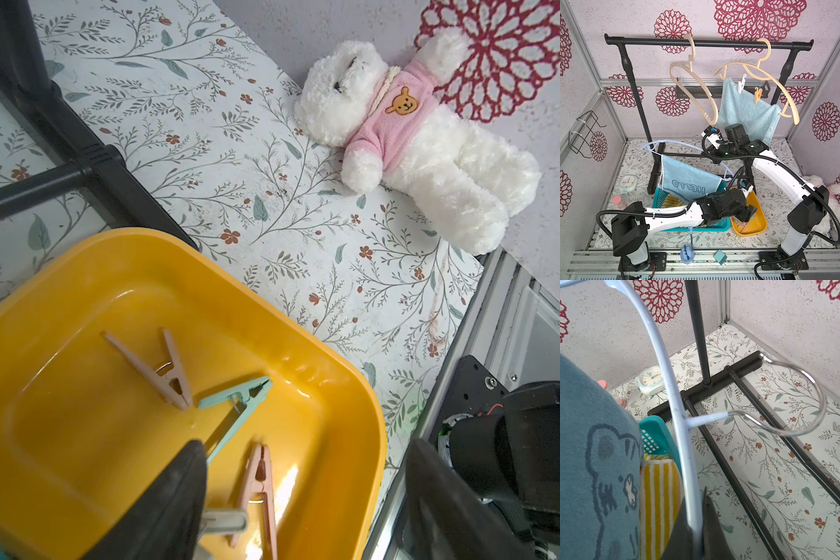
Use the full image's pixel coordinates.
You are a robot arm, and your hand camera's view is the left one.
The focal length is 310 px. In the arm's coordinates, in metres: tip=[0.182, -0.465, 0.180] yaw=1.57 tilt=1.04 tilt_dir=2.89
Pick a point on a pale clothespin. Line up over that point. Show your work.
Pale clothespin: at (224, 522)
Spot straight below the gripper: (223, 463)
Error right in the picture ≈ 0.003 m
Error up in the picture ≈ -0.033 m
Picture right, in the arm's axes = (cos(yaw), sin(yaw)) = (cos(1.57), sin(1.57)) = (0.001, 1.000)
Picture up, in the arm's axes = (-sin(yaw), cos(yaw)) = (-1.000, 0.001)
Move = error right × picture right + error up × picture up = 0.003 × (0.001, 1.000) + (-0.033) × (-1.000, 0.001) = (0.033, 0.003) m
New position = tip + move = (0.182, -0.465) + (0.033, 0.003) = (0.215, -0.462) m
Distance to move = √(0.033² + 0.003²) = 0.033 m
Lined up to begin with (within 0.02 m)? 0.033 ≥ 0.02, so no
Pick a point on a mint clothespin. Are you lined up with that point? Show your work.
Mint clothespin: at (236, 406)
Spot straight below the gripper: (223, 463)
Error right in the picture ≈ 0.004 m
Error up in the picture ≈ 0.036 m
Picture right, in the arm's axes = (cos(yaw), sin(yaw)) = (cos(1.57), sin(1.57)) = (0.001, 1.000)
Picture up, in the arm's axes = (-sin(yaw), cos(yaw)) = (-1.000, 0.001)
Move = error right × picture right + error up × picture up = 0.004 × (0.001, 1.000) + 0.036 × (-1.000, 0.001) = (-0.036, 0.004) m
New position = tip + move = (0.182, -0.465) + (-0.036, 0.004) = (0.146, -0.461) m
Distance to move = √((-0.036)² + 0.004²) = 0.036 m
Lined up (within 0.02 m)? 0.036 ≥ 0.02, so no
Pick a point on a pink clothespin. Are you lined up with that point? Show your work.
Pink clothespin: at (260, 486)
Spot straight below the gripper: (223, 463)
Error right in the picture ≈ 0.027 m
Error up in the picture ≈ -0.014 m
Picture right, in the arm's axes = (cos(yaw), sin(yaw)) = (cos(1.57), sin(1.57)) = (0.001, 1.000)
Picture up, in the arm's axes = (-sin(yaw), cos(yaw)) = (-1.000, 0.001)
Move = error right × picture right + error up × picture up = 0.027 × (0.001, 1.000) + (-0.014) × (-1.000, 0.001) = (0.014, 0.027) m
New position = tip + move = (0.182, -0.465) + (0.014, 0.027) = (0.196, -0.438) m
Distance to move = √(0.014² + 0.027²) = 0.030 m
Lined up (within 0.02 m)? 0.030 ≥ 0.02, so no
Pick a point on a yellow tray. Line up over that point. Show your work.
Yellow tray: at (29, 301)
Spot straight below the gripper: (223, 463)
Error right in the picture ≈ -0.132 m
Error up in the picture ≈ 0.078 m
Picture right, in the arm's axes = (cos(yaw), sin(yaw)) = (cos(1.57), sin(1.57)) = (0.001, 1.000)
Picture up, in the arm's axes = (-sin(yaw), cos(yaw)) = (-1.000, 0.001)
Move = error right × picture right + error up × picture up = -0.132 × (0.001, 1.000) + 0.078 × (-1.000, 0.001) = (-0.078, -0.132) m
New position = tip + move = (0.182, -0.465) + (-0.078, -0.132) = (0.104, -0.597) m
Distance to move = √((-0.078)² + (-0.132)²) = 0.153 m
Lined up to begin with (within 0.02 m)? 0.153 ≥ 0.02, so no
